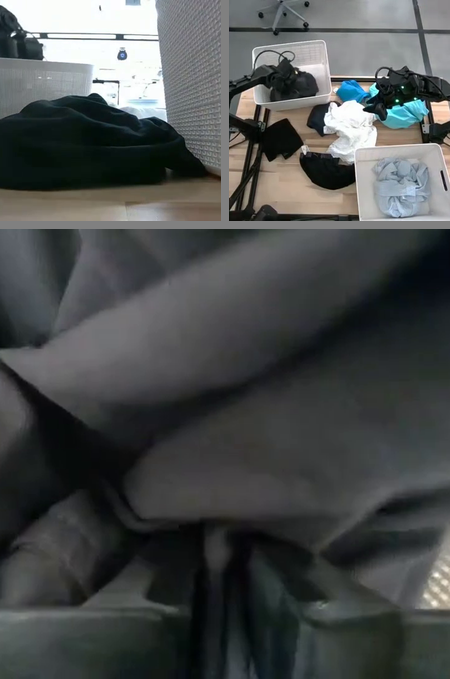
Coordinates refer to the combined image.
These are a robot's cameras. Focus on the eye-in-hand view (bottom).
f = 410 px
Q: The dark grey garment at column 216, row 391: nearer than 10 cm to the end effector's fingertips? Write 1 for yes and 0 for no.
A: 1
